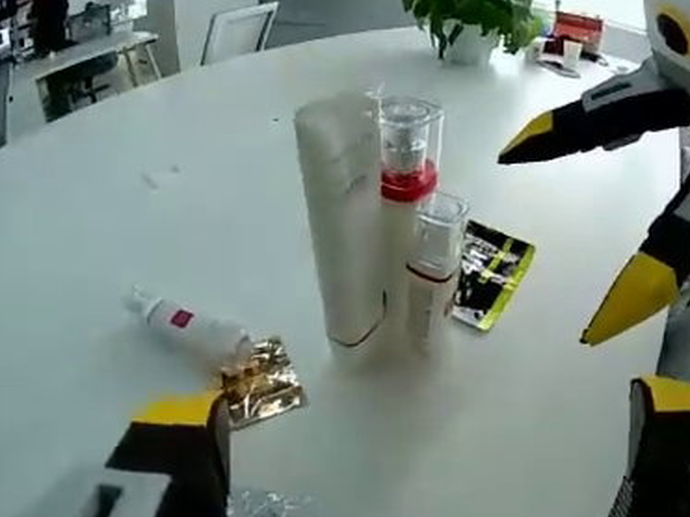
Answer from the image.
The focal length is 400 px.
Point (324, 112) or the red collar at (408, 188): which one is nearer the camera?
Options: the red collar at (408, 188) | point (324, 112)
point (324, 112)
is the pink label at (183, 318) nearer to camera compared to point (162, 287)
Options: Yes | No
Yes
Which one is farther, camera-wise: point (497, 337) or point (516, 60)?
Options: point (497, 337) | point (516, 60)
point (516, 60)
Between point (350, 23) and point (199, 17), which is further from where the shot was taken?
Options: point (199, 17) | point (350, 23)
point (350, 23)
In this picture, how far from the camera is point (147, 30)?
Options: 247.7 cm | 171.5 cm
247.7 cm
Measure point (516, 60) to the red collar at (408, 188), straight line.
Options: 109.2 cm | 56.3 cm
109.2 cm
